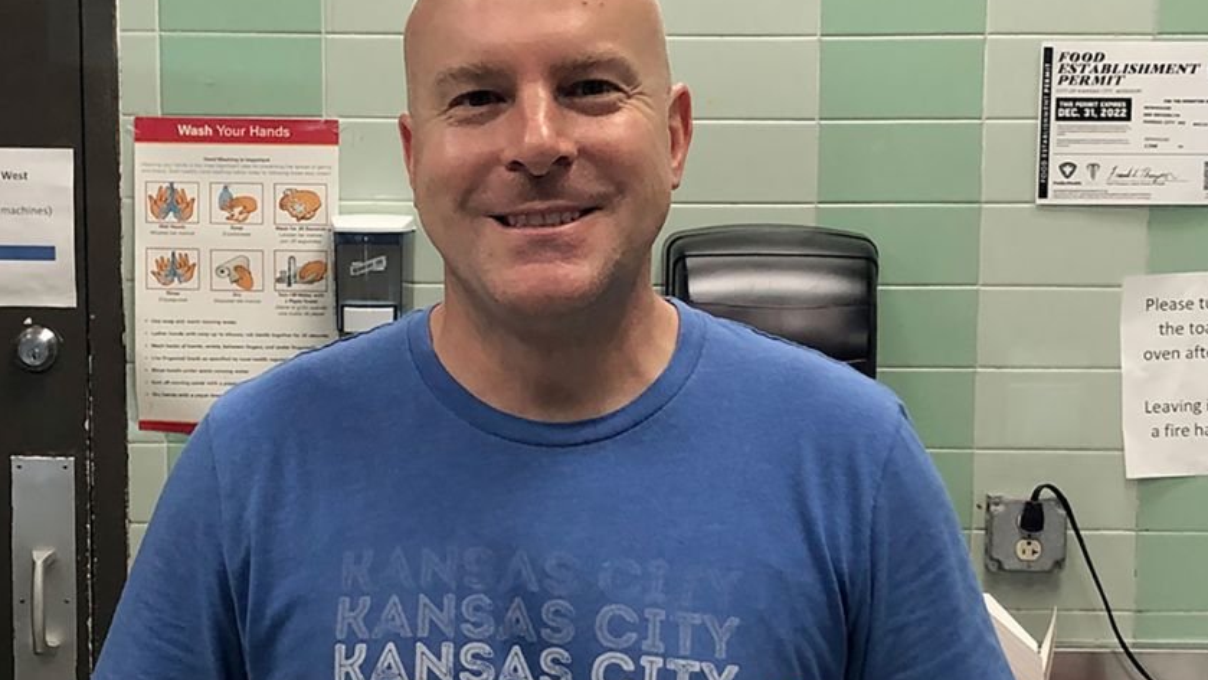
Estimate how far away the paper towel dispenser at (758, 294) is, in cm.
259.2
